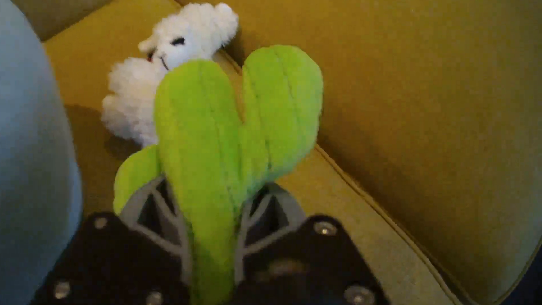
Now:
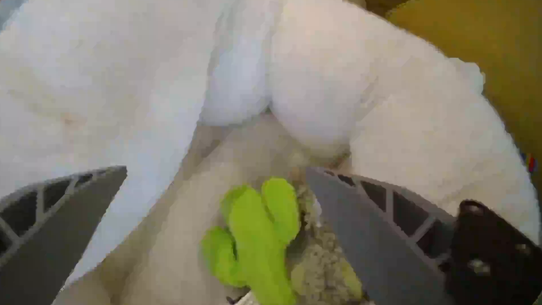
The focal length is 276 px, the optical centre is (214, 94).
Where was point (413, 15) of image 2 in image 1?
out of view
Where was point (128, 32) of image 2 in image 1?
out of view
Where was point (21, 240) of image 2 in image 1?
on the gripper
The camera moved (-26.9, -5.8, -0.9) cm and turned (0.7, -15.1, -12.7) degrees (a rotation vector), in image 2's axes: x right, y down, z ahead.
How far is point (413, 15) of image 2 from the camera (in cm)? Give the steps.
Match in image 1: out of view, so can't triangulate
Depth ≈ 49.6 cm
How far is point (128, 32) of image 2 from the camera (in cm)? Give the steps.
Match in image 1: out of view, so can't triangulate
Depth ≈ 17.4 cm
